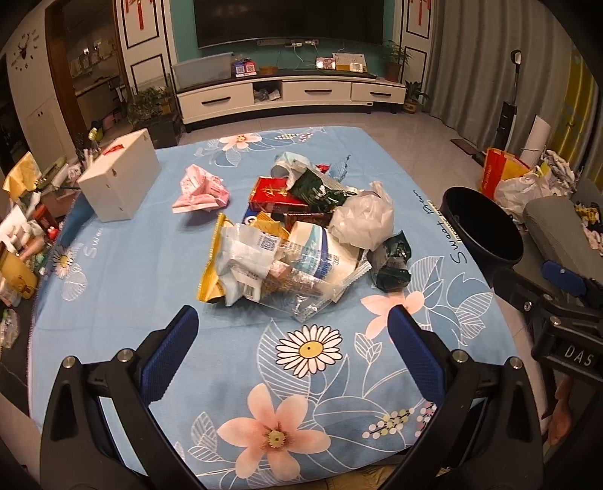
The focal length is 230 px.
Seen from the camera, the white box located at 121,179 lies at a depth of 34 centimeters.
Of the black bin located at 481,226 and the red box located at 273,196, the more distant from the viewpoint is the black bin.
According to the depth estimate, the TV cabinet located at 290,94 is 163 centimeters from the camera.
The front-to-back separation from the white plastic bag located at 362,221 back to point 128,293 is 4 centimeters.
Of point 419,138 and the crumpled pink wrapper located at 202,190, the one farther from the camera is point 419,138.
